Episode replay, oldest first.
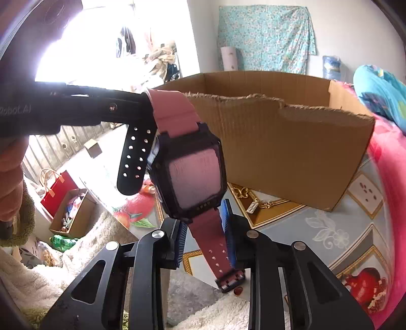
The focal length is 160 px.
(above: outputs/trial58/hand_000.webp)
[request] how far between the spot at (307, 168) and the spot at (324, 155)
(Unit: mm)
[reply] 27
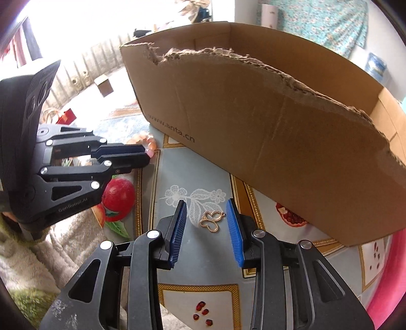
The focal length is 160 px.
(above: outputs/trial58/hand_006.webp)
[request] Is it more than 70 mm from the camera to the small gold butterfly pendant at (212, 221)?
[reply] yes
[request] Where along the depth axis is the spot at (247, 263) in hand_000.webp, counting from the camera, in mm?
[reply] 68
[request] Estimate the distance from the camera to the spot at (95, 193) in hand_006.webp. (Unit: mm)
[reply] 76
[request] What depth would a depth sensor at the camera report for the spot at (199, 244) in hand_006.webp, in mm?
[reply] 115
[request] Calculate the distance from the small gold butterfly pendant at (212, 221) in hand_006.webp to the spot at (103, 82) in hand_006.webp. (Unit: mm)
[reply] 1541
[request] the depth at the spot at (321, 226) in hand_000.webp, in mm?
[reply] 153
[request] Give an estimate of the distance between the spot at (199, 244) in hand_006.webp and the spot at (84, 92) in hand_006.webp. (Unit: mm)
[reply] 2252
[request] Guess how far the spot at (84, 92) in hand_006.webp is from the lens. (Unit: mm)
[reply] 1365
